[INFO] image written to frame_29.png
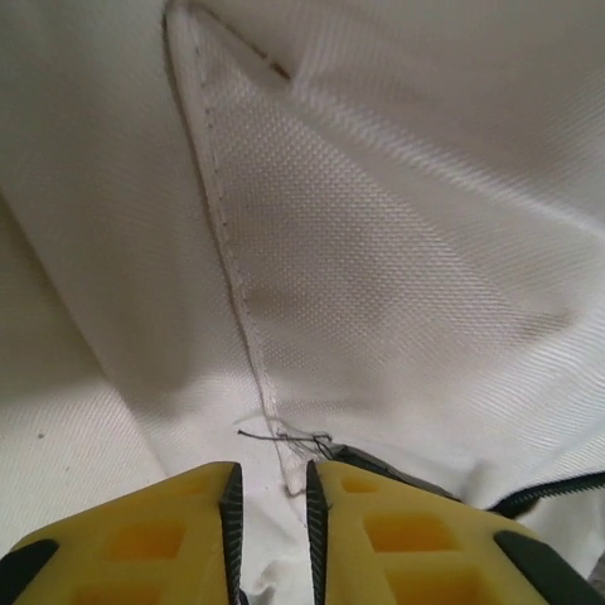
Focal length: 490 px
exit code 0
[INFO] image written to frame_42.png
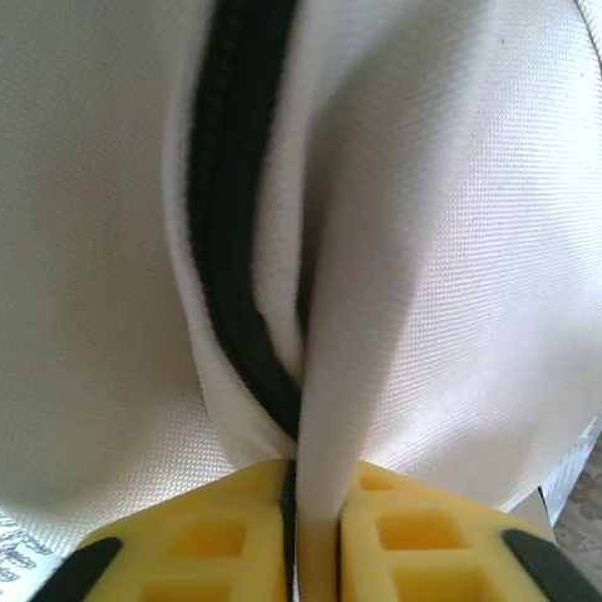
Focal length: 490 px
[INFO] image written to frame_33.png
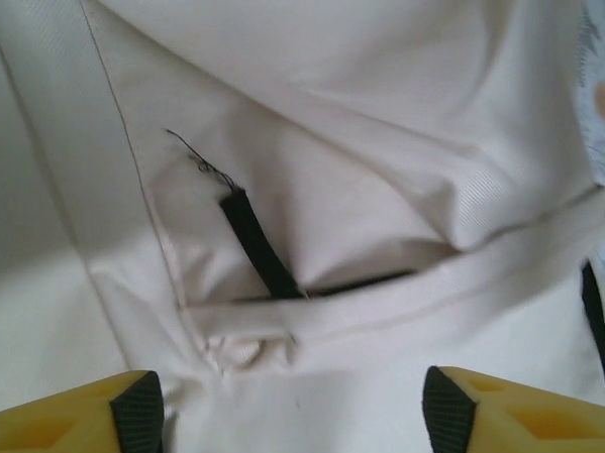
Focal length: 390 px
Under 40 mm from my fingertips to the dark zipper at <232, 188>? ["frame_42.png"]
No.

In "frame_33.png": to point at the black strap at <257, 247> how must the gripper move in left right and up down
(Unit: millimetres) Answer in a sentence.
I'd say 13 mm left and 3 mm up.

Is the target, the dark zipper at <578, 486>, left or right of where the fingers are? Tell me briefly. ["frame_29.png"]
Right, judging by the image.

